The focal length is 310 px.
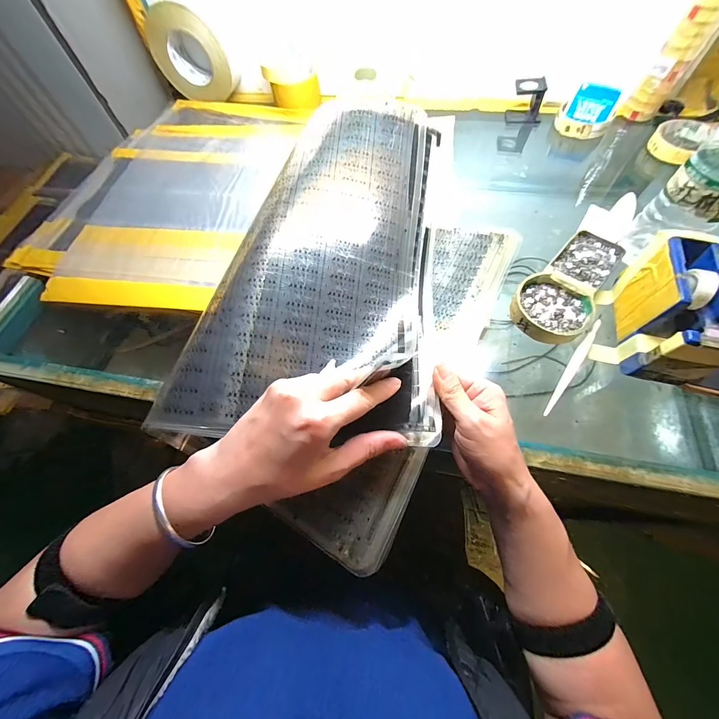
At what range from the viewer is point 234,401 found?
0.877 feet

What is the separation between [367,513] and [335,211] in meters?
0.286

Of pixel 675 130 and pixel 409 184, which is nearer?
pixel 409 184

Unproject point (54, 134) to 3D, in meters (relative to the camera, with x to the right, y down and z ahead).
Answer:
(-0.894, -0.659, 0.906)

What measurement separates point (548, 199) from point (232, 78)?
0.710m

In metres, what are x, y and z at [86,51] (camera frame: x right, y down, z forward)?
(-0.584, -0.660, 0.661)

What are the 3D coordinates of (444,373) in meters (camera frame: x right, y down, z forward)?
(0.072, 0.012, 0.262)

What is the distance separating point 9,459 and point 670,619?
7.193 feet

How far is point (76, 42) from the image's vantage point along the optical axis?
0.645 m

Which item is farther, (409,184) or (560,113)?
(560,113)

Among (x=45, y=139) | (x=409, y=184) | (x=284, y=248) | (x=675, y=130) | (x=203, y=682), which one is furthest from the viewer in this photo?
(x=45, y=139)

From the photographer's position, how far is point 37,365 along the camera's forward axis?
14.77 inches

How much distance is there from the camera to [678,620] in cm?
84.5

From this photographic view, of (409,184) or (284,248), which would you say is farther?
(409,184)

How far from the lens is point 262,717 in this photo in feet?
0.535

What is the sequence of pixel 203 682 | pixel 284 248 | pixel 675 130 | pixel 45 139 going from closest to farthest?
pixel 203 682 → pixel 284 248 → pixel 675 130 → pixel 45 139

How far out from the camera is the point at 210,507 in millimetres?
201

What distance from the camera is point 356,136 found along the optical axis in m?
0.338

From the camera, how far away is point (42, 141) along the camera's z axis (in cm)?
94.6

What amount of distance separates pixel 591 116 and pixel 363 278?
20.05 inches

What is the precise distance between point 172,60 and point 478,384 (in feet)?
2.543

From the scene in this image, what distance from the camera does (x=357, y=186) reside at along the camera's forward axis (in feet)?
1.071

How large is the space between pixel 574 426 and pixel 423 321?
33.3 cm
